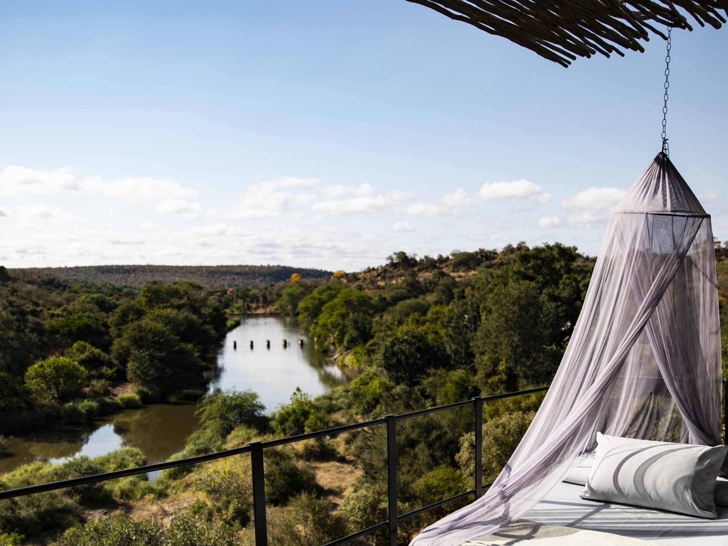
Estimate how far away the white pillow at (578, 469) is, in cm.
376.8
